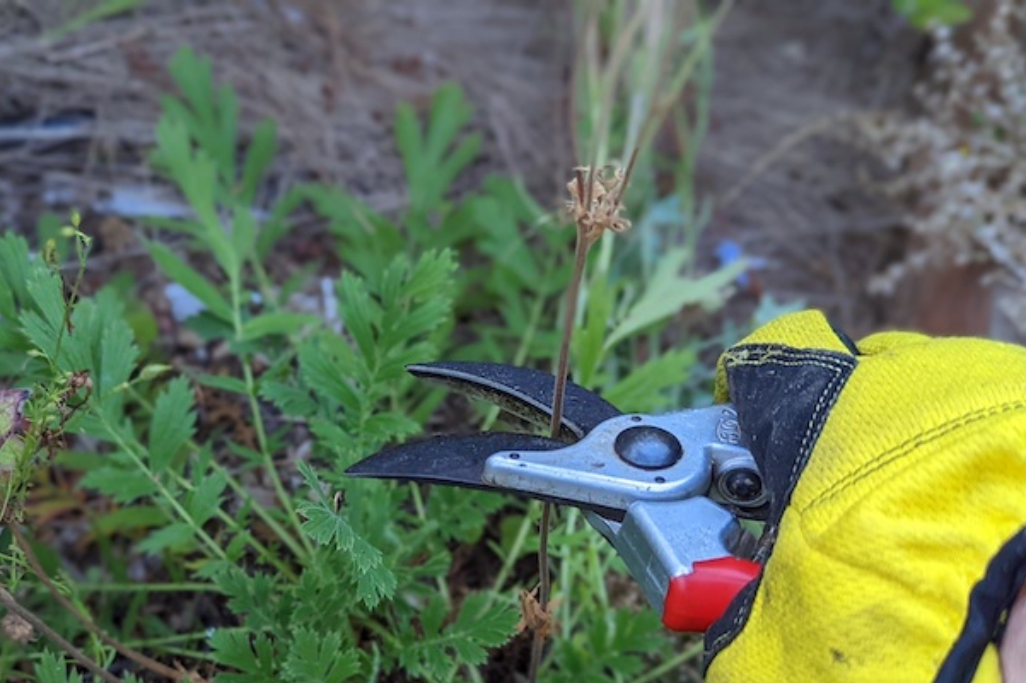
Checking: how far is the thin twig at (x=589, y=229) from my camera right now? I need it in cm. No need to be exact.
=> 42
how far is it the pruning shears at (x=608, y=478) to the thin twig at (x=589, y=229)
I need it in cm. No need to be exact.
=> 7
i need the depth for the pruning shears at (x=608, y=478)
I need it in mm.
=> 450
